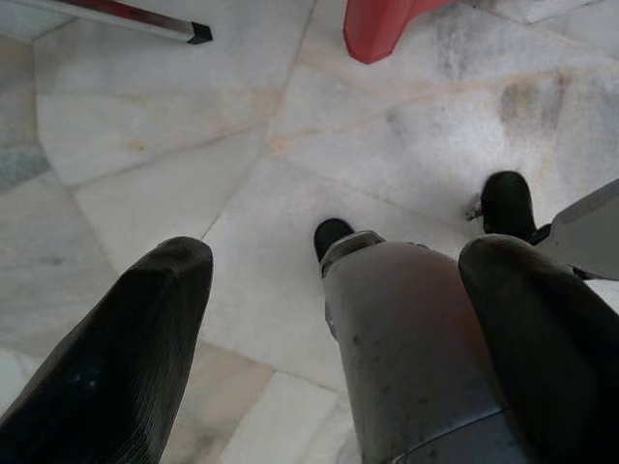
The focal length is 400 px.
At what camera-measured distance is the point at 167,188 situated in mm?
609

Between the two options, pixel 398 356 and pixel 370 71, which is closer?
pixel 398 356

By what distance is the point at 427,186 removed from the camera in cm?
59.6

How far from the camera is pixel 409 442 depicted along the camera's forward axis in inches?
3.24

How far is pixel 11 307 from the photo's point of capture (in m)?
0.638

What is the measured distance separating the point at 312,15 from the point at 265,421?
64.1 centimetres

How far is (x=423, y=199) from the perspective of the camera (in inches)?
23.53

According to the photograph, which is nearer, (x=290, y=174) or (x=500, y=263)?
(x=500, y=263)

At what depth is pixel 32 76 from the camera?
599 millimetres

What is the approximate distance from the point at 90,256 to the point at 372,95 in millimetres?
511

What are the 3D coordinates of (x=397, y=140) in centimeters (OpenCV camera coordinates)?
(12.6, -13.8, 59.1)

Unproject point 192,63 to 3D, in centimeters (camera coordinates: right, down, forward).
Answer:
(-18.3, -25.6, 58.9)

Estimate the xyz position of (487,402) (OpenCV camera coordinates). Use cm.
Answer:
(3.5, 3.5, 7.9)

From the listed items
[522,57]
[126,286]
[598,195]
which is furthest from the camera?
[522,57]

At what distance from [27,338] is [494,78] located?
0.850m

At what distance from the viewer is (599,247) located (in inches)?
14.07

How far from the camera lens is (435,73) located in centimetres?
58.1

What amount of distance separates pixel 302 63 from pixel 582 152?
44.5cm

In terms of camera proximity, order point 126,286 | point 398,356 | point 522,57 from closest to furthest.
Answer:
point 126,286 < point 398,356 < point 522,57

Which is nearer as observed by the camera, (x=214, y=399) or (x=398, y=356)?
(x=398, y=356)

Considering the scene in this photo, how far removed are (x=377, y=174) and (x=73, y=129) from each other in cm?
47.8

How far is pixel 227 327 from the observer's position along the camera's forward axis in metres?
0.626

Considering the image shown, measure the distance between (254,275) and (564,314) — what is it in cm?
57.1
